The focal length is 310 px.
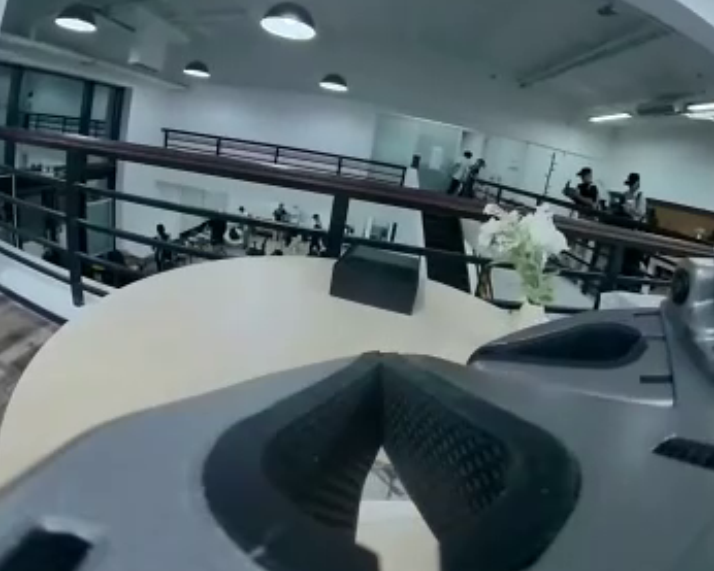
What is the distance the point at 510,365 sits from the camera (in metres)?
0.16

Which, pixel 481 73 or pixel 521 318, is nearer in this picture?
pixel 521 318

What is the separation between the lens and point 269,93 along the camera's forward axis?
5.36 metres

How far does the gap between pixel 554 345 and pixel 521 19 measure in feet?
16.04

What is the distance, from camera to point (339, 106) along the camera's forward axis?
551.0 cm

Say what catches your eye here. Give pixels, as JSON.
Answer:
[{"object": "black glasses case", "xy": [376, 275]}]

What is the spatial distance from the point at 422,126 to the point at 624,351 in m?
6.74

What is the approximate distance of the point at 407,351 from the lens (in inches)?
24.06

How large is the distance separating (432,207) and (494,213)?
594mm

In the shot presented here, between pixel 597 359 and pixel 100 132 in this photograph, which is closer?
pixel 597 359

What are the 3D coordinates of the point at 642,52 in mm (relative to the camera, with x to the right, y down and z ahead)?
(3996, -2934, 2480)

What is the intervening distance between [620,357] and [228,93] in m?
7.08

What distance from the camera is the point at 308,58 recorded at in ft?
15.79

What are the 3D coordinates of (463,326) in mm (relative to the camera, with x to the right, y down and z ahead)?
(245, 103, 722)

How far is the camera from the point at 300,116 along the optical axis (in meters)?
5.62

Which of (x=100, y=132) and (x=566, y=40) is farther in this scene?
(x=100, y=132)

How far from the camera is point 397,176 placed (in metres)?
6.42

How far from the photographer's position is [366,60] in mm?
4798
